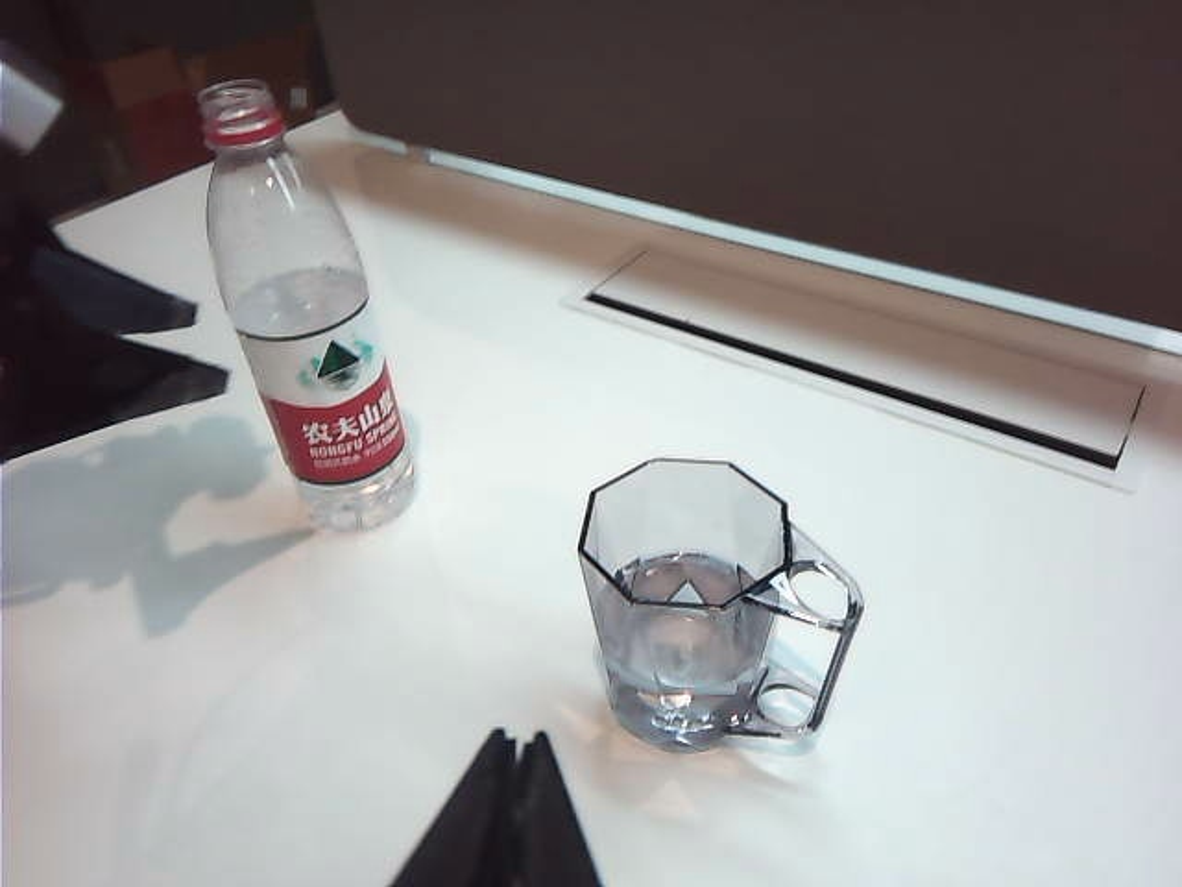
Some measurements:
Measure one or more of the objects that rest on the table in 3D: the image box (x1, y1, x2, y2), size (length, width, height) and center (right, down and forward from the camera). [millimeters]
- clear glass mug: [578, 458, 862, 750], [105, 77, 102], [51, 73, 345] mm

